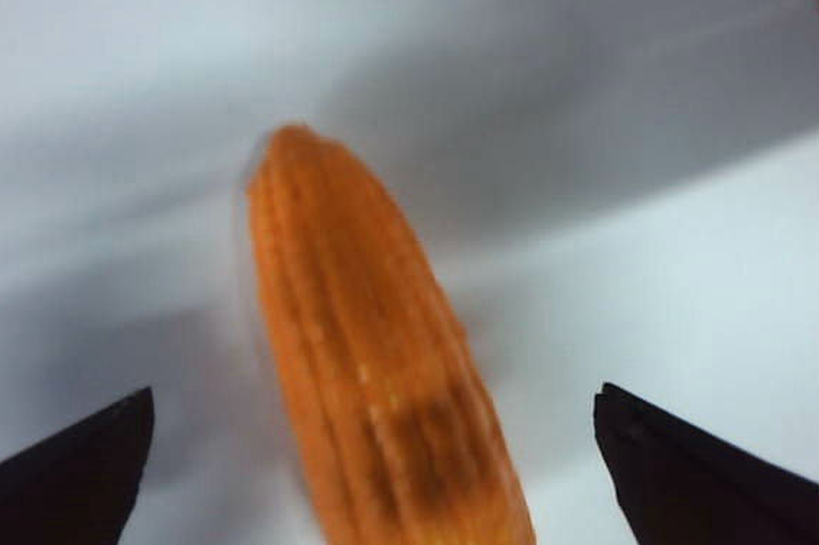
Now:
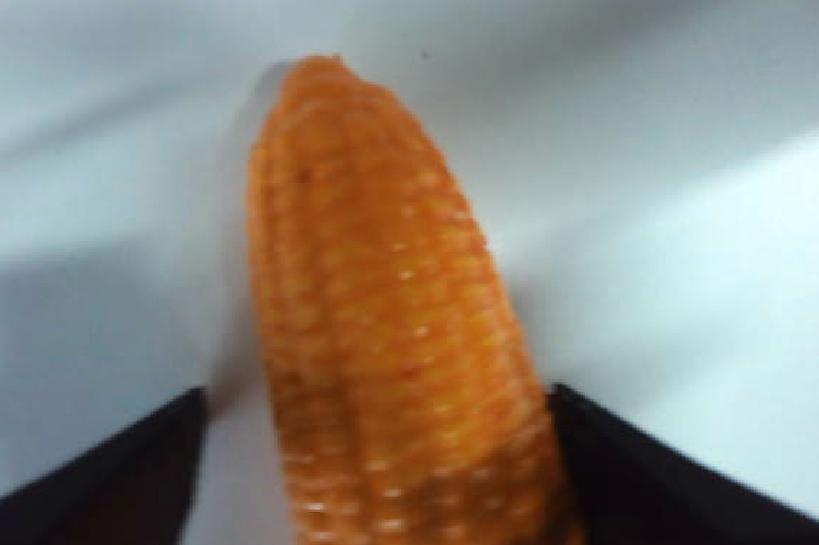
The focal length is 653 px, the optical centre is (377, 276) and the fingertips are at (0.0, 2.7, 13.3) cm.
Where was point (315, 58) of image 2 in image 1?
[290, 127]
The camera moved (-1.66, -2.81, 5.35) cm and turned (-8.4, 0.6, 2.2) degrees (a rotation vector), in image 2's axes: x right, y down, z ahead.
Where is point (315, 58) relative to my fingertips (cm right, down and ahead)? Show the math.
Match in image 1: (290, 127)
Lens distortion: small
With the camera's turn undone = (290, 127) rotated by (8.4, -0.6, -2.2) degrees = (271, 26)
Shift in x = 271 - 315 = -44 px
Pixels from centre = 271 - 377 = -106 px
Depth = (focal length · move right - pixels from centre · move ahead) / shift = (653 · (-1.66) - (-106) · 5.35) / (-44) = (-1083.98 - (-567.1)) / (-44) = -516.88 / (-44) = 11.7 cm
Right of the camera = (x - centre x) · depth / focal length = (315 - 377) · 11.7 / 653 = -1.1 cm
Down from the camera = (y - centre y) · depth / focal length = (58 - 276) · 11.7 / 653 = -3.9 cm
Offset = (right, down, depth) - fingertips = (-1.1, -3.9, 11.7) - (0.0, 2.7, 13.3) = (-1.1, -6.6, -1.6) cm
Would the fingertips close on that exact spot? no
